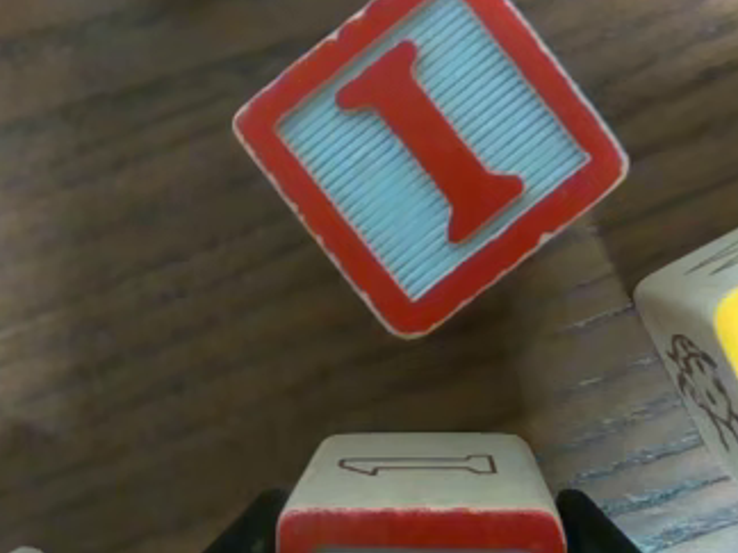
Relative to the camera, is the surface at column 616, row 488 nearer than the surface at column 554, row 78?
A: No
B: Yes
A
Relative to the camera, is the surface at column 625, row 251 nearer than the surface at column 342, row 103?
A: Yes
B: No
B
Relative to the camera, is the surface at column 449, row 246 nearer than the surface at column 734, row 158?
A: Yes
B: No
A
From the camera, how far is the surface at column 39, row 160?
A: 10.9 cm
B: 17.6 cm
A
